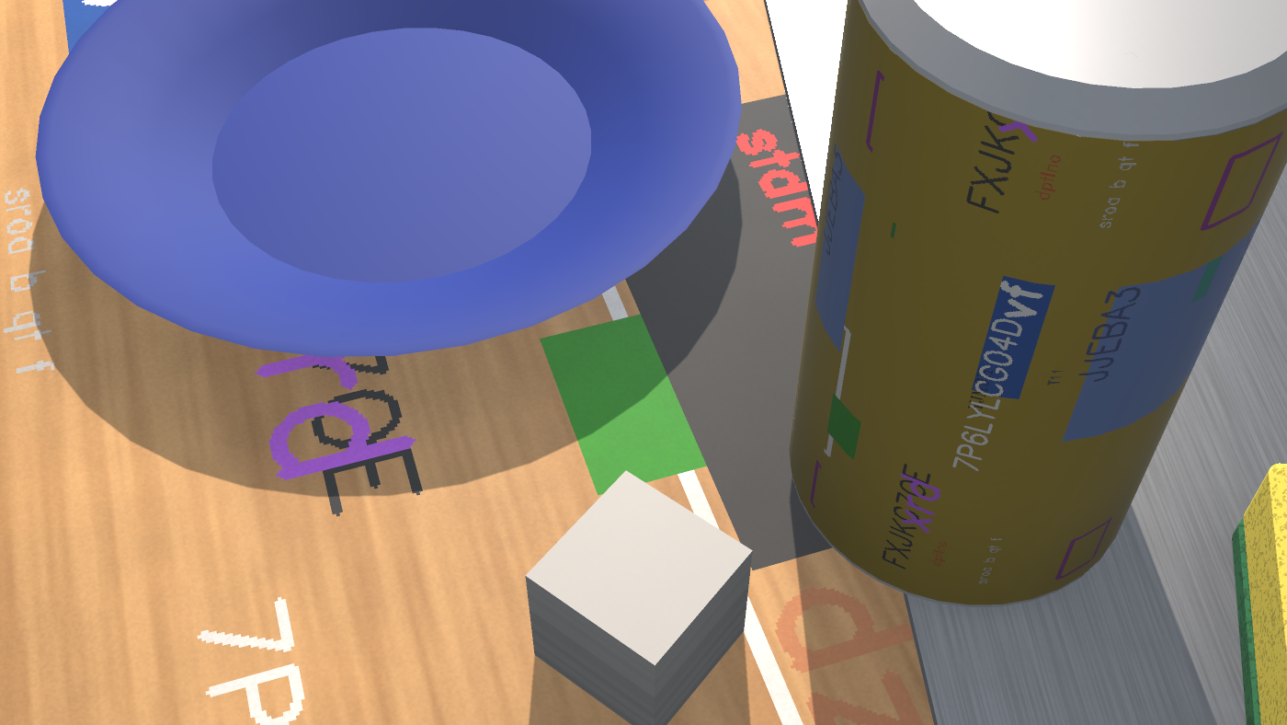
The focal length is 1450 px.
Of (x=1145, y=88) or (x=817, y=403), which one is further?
(x=817, y=403)

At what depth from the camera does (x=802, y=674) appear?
0.871ft

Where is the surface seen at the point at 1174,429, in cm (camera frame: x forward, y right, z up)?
(29.8, 10.9, -1.4)

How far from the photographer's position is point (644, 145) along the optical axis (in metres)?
0.341

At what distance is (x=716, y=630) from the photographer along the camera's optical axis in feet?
0.839

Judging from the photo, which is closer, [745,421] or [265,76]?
[745,421]

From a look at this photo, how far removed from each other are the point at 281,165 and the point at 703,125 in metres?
0.101

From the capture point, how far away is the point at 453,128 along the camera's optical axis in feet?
1.166

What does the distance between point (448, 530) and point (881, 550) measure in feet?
0.277

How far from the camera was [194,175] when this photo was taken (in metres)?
0.342

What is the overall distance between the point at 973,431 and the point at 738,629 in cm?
6.5

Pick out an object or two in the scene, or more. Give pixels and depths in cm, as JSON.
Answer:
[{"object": "plate", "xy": [382, 160], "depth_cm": 34.8}]

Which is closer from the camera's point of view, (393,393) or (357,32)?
(393,393)

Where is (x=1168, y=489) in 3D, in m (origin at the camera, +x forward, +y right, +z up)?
(0.289, 0.104, -0.025)

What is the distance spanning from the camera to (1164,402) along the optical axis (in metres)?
0.233

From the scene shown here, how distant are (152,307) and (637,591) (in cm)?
12.2

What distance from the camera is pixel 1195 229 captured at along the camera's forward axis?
195 mm

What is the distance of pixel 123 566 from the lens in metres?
0.280
